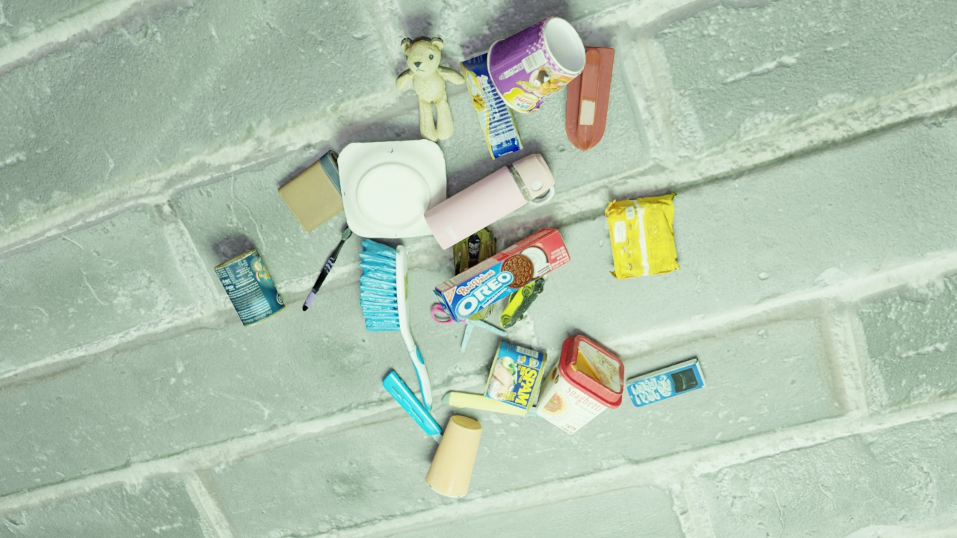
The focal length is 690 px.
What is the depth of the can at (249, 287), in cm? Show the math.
Edge pixels: (233, 257), (266, 318)
True span across the line of sight ~ 11.5 cm
Span in pixels = sqrt((266 - 233)**2 + (318 - 257)**2) = 69 px
Distance from the camera = focal length * true span / span in pixels = 690 * 11.5 / 69 = 115.0 cm
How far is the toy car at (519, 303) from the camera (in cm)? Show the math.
Edge pixels: (540, 277), (502, 328)
True span across the line of sight ~ 10.1 cm
Span in pixels = sqrt((540 - 502)**2 + (328 - 277)**2) = 64 px
Distance from the camera = focal length * true span / span in pixels = 690 * 10.1 / 64 = 108.9 cm
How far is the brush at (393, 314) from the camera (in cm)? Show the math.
Edge pixels: (396, 247), (427, 409)
True span across the line of sight ~ 27.6 cm
Span in pixels = sqrt((427 - 396)**2 + (409 - 247)**2) = 165 px
Distance from the camera = focal length * true span / span in pixels = 690 * 27.6 / 165 = 115.4 cm
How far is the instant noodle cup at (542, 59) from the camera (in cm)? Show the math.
Edge pixels: (495, 87), (582, 40)
True span across the line of sight ~ 13.4 cm
Span in pixels = sqrt((582 - 495)**2 + (87 - 40)**2) = 99 px
Distance from the camera = focal length * true span / span in pixels = 690 * 13.4 / 99 = 93.4 cm
